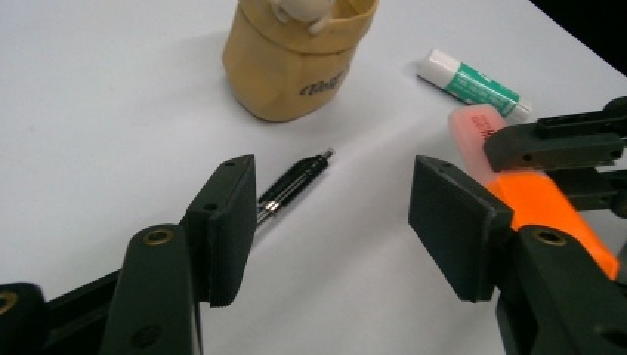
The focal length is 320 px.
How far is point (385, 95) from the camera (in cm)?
25.9
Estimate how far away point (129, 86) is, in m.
0.200
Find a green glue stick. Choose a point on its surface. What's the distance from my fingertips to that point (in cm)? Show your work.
Where the fingertips would meet: pixel (342, 196), depth ≈ 11.2 cm
Green glue stick: pixel (442, 70), depth ≈ 26.3 cm
Ahead = object depth − fingertip depth = 26.3 − 11.2 = 15.1 cm
Right of the fingertips ≈ 9.7 cm
Down from the fingertips ≈ -9.5 cm
Distance = √(ahead² + right² + down²) = √(15.1² + 9.7² + (-9.5)²) = 20.3 cm
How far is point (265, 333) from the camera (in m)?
0.154
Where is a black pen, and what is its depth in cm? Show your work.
Pixel: (305, 170)
Edge pixels: (283, 174), (300, 193)
Span in the image = √((300 − 283)² + (193 − 174)²) = 25 px
Physical span ≈ 1.5 cm
Depth = focal length × physical span / span in the image = 320 × 1.5 / 25 = 19.2 cm
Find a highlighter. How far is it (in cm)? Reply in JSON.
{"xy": [525, 188], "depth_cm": 10.0}
